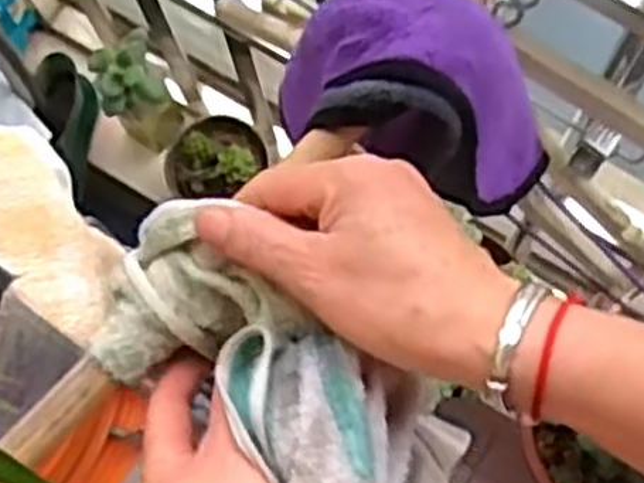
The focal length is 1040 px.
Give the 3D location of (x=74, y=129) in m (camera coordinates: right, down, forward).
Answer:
(-0.271, -0.123, 1.151)

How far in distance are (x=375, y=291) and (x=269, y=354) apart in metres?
0.053

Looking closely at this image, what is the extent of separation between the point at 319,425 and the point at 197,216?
98 mm

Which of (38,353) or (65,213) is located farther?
(65,213)

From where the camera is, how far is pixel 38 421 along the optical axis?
1.378 feet

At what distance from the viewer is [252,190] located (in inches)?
15.93

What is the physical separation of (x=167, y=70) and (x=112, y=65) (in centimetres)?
9.1

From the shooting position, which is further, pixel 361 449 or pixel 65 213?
pixel 65 213

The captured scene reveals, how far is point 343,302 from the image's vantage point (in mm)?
357

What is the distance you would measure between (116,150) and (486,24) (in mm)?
825

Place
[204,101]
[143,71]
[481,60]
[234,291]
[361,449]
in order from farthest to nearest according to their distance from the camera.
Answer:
[204,101] → [143,71] → [481,60] → [234,291] → [361,449]

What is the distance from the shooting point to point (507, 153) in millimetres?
501

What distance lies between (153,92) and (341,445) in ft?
2.591

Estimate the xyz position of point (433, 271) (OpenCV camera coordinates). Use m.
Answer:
(0.038, 0.010, 0.349)

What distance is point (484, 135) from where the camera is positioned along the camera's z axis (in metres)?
0.478

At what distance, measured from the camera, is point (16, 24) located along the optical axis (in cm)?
119.8

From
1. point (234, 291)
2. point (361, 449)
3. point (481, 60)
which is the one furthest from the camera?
point (481, 60)

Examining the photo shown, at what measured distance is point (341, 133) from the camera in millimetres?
455

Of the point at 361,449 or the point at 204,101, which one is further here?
the point at 204,101

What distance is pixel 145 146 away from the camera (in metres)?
1.177

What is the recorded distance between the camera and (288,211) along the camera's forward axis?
39.9cm

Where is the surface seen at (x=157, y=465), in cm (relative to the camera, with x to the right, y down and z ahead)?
(-6.2, 8.5, 39.8)

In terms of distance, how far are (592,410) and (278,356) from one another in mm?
120
